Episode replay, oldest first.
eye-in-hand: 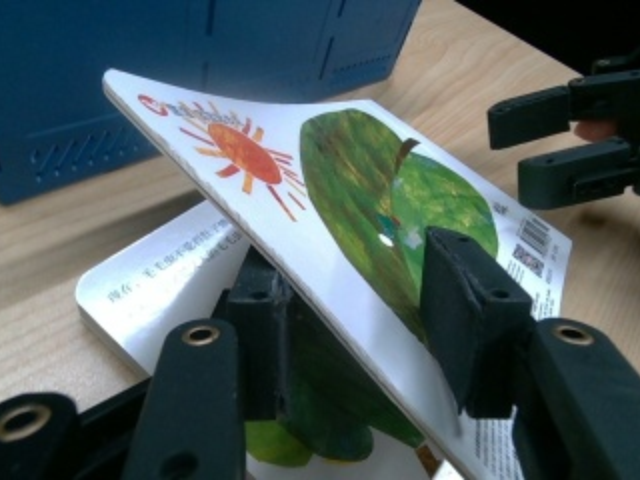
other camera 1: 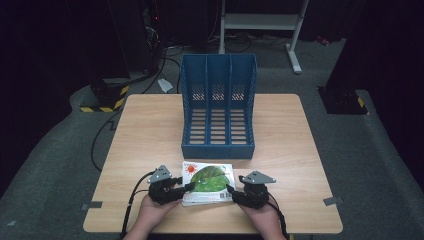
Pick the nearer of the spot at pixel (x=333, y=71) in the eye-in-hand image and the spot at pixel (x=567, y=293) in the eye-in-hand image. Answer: The spot at pixel (x=567, y=293) in the eye-in-hand image
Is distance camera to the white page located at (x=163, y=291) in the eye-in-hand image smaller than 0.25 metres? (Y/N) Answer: Y
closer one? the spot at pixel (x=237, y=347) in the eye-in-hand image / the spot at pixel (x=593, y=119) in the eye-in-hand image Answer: The spot at pixel (x=237, y=347) in the eye-in-hand image
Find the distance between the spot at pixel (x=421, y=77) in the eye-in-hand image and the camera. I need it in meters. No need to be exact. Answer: 0.33 metres
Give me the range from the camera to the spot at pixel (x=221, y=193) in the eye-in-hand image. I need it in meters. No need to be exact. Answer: 0.08 metres
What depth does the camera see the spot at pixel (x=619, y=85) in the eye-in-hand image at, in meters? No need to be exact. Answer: 0.21 metres
